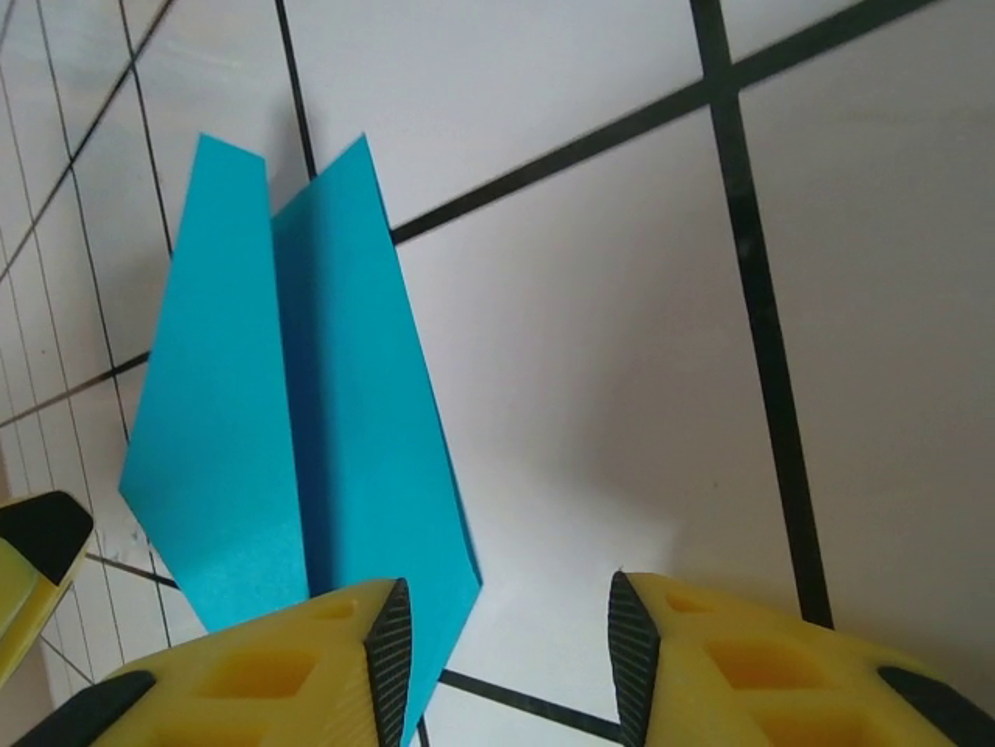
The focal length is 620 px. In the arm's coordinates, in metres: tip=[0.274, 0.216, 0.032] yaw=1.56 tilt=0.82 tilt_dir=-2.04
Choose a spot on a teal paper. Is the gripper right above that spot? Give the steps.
Teal paper: at (209, 483)
Where the gripper would land: (593, 562)
Error right in the image ≈ -0.104 m
Error up in the image ≈ 0.000 m
Image right, in the arm's axes = (cos(yaw), sin(yaw)) = (cos(1.56), sin(1.56)) = (0.011, 1.000)
Image up, in the arm's axes = (-sin(yaw), cos(yaw)) = (-1.000, 0.011)
Move = error right × image right + error up × image up = -0.104 × (0.011, 1.000) + 0.000 × (-1.000, 0.011) = (-0.001, -0.104) m
New position = tip + move = (0.274, 0.216) + (-0.001, -0.104) = (0.273, 0.112) m
Length of the move = √((-0.001)² + (-0.104)²) = 0.104 m
Lined up (within 0.02 m)? 0.104 ≥ 0.02, so no
